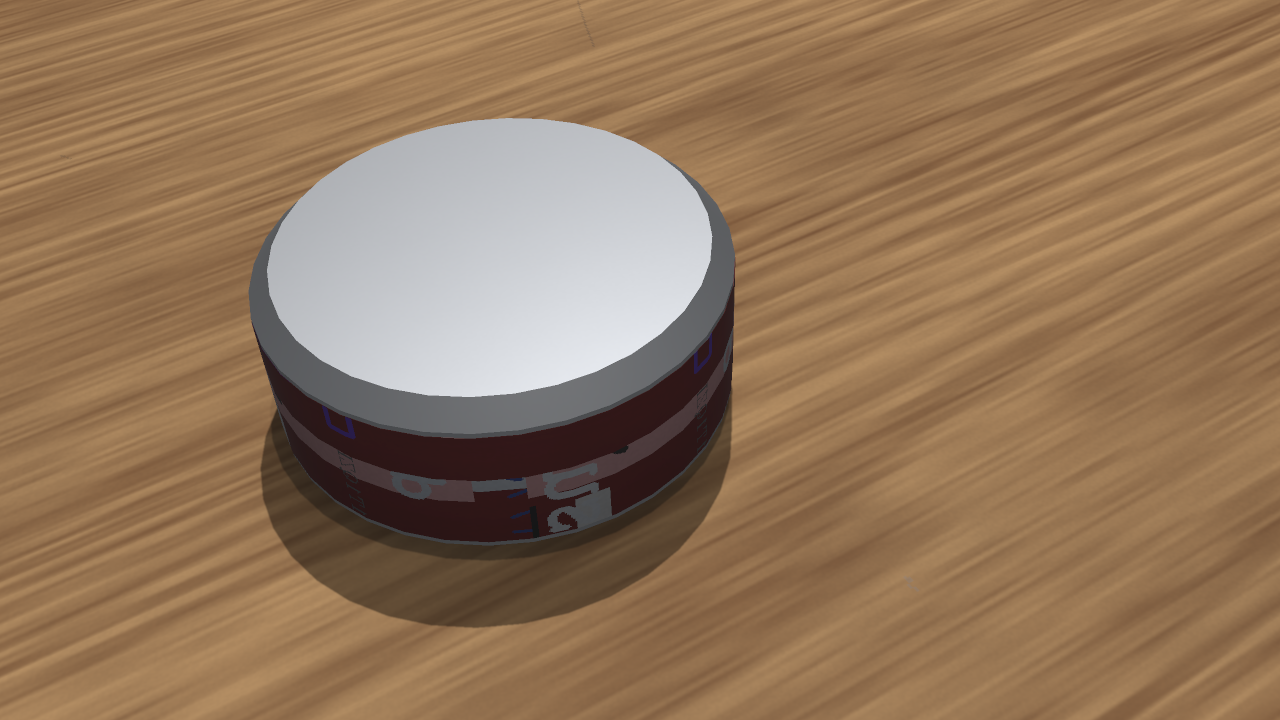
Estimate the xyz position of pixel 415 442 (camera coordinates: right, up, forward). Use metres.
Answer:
(-0.035, -0.013, 0.210)

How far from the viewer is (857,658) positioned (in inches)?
8.36

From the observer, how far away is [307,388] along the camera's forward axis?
8.46 inches

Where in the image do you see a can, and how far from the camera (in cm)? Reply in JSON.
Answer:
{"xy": [498, 329], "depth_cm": 21.9}

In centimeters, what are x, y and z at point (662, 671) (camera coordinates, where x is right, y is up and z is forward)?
(0.4, -4.9, 21.2)

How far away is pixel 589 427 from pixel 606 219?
0.146ft

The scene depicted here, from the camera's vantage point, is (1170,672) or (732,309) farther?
(732,309)

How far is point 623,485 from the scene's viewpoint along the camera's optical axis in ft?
0.74

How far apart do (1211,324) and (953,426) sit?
0.06m

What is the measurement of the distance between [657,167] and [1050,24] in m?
0.15

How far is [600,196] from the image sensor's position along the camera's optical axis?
0.24 metres

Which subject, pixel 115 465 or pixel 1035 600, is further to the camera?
pixel 115 465

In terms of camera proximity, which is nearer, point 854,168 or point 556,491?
point 556,491

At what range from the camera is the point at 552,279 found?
0.23 meters

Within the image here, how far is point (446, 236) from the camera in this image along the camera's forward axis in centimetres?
23.7

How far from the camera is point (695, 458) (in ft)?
0.78

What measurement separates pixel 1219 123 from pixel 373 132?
20.0cm

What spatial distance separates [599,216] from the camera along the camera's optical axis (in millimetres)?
240
